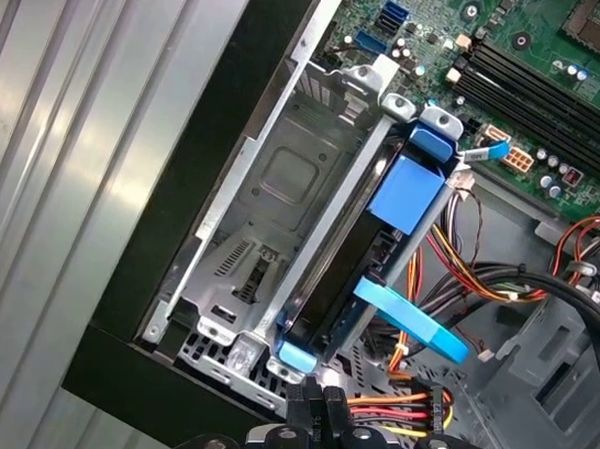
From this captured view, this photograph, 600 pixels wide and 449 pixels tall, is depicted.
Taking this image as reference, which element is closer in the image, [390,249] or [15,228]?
[390,249]

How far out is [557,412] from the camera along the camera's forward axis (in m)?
0.318

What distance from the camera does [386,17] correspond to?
28.6 cm

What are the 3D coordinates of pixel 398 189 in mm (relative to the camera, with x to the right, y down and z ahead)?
(39, -14, 174)

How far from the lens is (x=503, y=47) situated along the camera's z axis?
29.2cm

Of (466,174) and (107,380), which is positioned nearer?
(107,380)

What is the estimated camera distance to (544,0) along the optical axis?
28.7cm

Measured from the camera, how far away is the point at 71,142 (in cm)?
33.9

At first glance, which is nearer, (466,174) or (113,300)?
(113,300)

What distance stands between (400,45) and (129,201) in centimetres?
23.3

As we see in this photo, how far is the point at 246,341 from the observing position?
0.194 metres

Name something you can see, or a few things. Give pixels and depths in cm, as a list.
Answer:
- drive cage (274,200): 33.4 cm
- disk (366,259): 18.4 cm

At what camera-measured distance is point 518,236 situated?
0.325m

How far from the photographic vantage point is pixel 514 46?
0.291 m

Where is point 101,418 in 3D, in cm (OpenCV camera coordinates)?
(-17.8, 17.5, 38.1)

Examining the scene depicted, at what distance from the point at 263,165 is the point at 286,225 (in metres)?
0.049

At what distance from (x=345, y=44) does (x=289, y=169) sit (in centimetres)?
9.6

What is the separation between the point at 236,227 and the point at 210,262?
0.096 m
